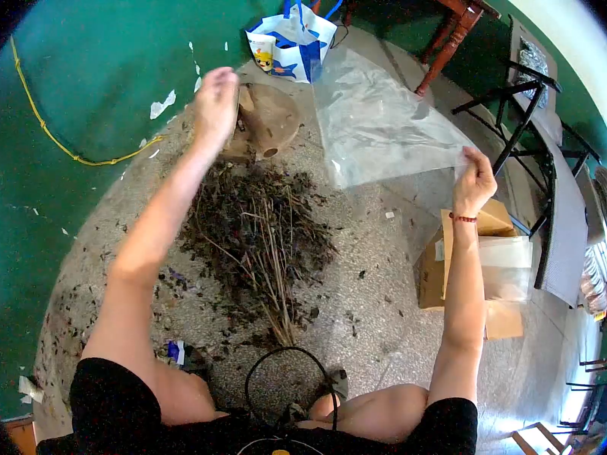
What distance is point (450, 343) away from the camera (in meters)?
0.273

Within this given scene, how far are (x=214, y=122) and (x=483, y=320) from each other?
18.79 inches

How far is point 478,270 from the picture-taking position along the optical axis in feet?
0.913

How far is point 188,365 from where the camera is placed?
1.575 feet

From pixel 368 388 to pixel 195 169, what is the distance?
69.0 cm

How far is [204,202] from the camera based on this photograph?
0.557 metres

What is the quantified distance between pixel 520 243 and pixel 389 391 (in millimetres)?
551

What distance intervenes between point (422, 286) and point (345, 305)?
265 millimetres

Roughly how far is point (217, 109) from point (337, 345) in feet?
2.007

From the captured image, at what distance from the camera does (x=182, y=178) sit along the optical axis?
254mm

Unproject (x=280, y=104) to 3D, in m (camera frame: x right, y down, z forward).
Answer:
(-0.088, -0.456, 0.779)

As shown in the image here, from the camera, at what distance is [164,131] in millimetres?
722

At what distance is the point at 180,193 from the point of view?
0.846ft

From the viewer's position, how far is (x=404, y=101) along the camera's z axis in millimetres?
366

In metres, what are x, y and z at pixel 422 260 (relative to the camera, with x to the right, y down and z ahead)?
(0.384, 0.104, 0.679)

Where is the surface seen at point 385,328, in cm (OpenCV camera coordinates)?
(24.1, 29.9, 61.6)

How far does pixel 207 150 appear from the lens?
26.1 cm
